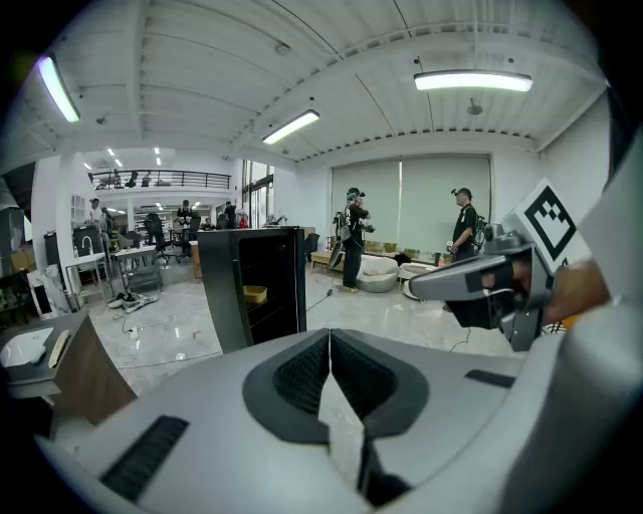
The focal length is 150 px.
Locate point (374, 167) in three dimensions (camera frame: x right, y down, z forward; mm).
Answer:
(1171, -2061, 3114)

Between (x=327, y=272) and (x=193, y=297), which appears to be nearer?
(x=193, y=297)

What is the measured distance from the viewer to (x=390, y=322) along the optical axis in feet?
5.244

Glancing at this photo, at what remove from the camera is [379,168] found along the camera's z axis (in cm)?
305.2

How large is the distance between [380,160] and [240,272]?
3.701 metres

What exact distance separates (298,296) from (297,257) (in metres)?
0.234

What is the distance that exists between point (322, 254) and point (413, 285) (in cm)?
318.7

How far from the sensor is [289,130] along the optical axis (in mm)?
1923

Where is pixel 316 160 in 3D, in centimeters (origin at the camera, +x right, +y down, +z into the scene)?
(-17.7, -263.0, 373.5)

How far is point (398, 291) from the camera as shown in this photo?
2446 mm

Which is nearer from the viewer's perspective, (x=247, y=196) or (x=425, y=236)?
(x=425, y=236)

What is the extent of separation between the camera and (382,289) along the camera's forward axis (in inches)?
94.76

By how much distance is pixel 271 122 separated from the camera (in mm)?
2147

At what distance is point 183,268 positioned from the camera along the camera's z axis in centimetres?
270.2

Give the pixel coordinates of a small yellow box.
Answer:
(253, 294)

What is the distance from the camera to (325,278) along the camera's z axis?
9.883 ft

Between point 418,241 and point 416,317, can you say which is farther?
point 418,241

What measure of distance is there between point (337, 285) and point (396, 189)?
2.385 meters
